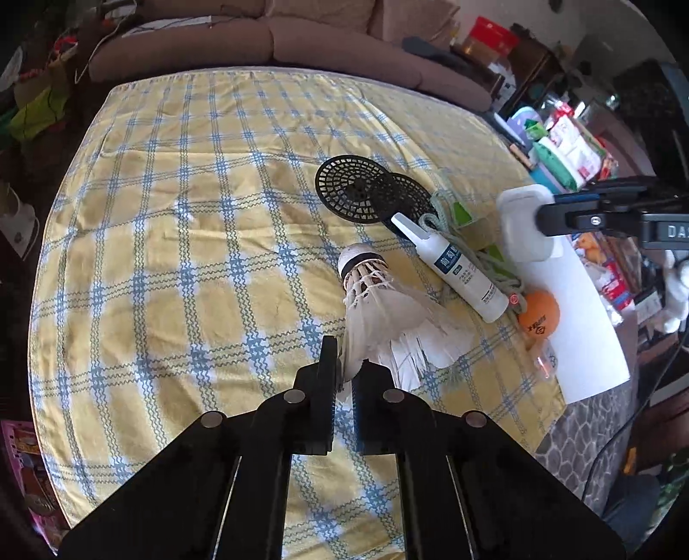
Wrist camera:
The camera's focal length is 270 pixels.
Can you tell me which is farther away, the point at (155, 182) or the point at (162, 304)?
(A) the point at (155, 182)
(B) the point at (162, 304)
=> A
Under 0.08 m from the camera, the point at (377, 166)?
(A) No
(B) Yes
=> A
Quick check: how far is the point at (525, 88) from the point at (377, 166)?
(A) 1.666 m
(B) 2.583 m
=> B
I'd like to know the distance between the point at (506, 272) and the point at (434, 376).
(A) 0.119 m
(B) 0.074 m
(C) 0.305 m
(D) 0.190 m
=> A
The point at (525, 88) is how far from the camera?
(A) 0.587 m
(B) 2.337 m
(C) 1.475 m
(D) 0.931 m
=> C
